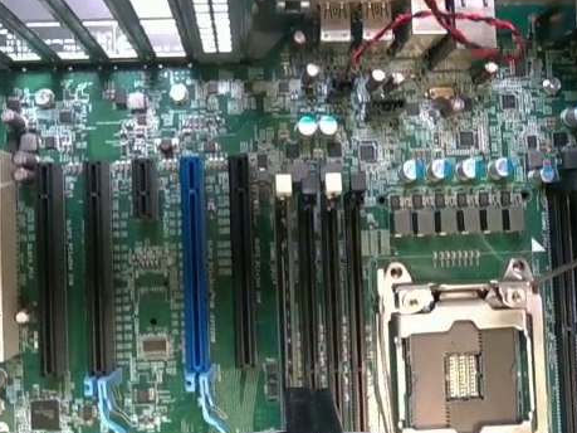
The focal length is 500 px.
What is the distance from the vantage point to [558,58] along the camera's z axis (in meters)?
0.232

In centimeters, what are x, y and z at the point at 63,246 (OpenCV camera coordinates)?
(-9.7, 1.3, 20.8)

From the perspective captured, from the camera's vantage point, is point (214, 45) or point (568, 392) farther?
point (568, 392)

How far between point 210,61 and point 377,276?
12.0 cm

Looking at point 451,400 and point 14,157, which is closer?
point 14,157

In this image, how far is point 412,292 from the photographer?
0.715 ft

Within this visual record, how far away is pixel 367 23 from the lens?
0.209 metres

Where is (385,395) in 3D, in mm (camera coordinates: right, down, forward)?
(42, 78, 217)

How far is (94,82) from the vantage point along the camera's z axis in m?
0.214

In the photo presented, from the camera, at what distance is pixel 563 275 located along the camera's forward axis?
0.225 metres

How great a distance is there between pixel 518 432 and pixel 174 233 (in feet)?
0.573

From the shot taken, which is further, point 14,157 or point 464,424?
point 464,424

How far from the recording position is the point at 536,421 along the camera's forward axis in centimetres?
22.2

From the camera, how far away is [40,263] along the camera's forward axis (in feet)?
0.665

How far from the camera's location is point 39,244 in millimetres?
204

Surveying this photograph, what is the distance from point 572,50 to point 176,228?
20.0cm

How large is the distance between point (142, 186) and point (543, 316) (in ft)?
0.612

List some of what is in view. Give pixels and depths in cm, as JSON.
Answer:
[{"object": "bare CPU socket", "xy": [460, 360], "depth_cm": 22.0}]
